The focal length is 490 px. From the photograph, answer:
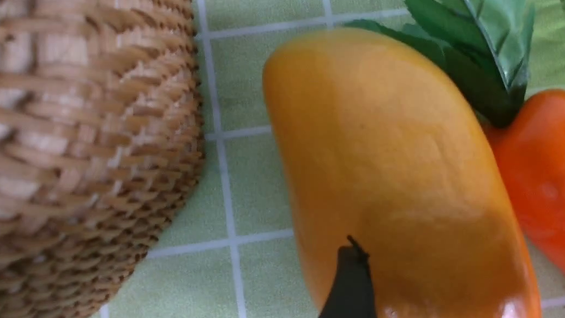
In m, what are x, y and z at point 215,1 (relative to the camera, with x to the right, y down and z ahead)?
(-0.027, -0.062, 0.197)

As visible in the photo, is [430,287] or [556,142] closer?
[430,287]

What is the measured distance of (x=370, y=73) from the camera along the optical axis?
127mm

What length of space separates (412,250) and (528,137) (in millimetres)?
68

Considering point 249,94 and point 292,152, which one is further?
point 249,94

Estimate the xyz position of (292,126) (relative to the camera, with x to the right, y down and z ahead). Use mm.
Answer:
(3, -9, 135)

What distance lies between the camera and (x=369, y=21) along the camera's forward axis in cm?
19.6

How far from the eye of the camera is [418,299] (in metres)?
0.120

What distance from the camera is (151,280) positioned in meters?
0.181

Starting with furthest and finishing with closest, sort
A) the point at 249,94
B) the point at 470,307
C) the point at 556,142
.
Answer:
the point at 249,94
the point at 556,142
the point at 470,307

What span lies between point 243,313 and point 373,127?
0.094 m

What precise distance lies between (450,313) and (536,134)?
0.240ft

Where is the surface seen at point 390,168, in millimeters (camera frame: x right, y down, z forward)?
(27, 2, 123)

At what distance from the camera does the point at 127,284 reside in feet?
0.593

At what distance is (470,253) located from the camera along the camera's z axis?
0.391 ft

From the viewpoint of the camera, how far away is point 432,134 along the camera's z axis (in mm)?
123

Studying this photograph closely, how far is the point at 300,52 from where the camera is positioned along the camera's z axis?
136 millimetres

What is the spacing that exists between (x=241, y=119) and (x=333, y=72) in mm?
69

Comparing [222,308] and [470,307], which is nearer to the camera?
[470,307]

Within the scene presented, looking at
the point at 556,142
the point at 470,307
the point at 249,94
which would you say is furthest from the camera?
the point at 249,94

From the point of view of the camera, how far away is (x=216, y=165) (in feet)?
0.619

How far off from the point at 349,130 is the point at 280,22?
8.8 centimetres
